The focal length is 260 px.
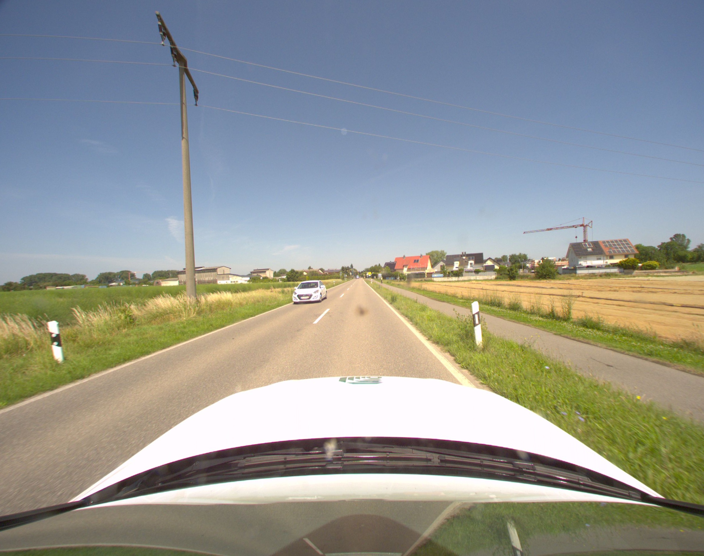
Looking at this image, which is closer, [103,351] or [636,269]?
[103,351]

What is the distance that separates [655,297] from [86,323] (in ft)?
103

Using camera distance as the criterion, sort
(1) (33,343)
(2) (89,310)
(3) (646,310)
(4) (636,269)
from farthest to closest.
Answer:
(4) (636,269)
(3) (646,310)
(2) (89,310)
(1) (33,343)

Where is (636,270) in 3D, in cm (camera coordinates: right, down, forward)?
(8049, -172, 7575)

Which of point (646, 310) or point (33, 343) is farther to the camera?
point (646, 310)

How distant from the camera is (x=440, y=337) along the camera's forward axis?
5.86 meters

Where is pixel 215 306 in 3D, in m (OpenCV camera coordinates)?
(-6.83, 1.46, 12.73)

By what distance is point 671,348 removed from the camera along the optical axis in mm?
6112

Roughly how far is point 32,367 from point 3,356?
1052mm

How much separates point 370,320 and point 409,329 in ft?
6.32

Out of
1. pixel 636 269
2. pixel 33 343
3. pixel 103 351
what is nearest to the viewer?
pixel 103 351

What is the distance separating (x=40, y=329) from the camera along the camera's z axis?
272 inches

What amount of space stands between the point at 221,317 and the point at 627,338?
13375 millimetres

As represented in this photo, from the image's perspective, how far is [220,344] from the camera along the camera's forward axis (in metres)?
6.55

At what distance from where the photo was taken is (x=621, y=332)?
25.7ft

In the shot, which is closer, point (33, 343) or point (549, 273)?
point (33, 343)

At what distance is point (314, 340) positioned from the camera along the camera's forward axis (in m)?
6.51

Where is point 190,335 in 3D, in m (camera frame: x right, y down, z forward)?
(-4.80, 1.68, 7.60)

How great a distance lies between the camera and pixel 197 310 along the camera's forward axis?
1125 centimetres

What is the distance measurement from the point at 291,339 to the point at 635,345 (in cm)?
857

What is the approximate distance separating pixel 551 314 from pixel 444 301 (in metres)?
8.99

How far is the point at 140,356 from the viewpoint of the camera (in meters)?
5.73

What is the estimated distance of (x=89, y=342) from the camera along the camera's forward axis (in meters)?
6.69
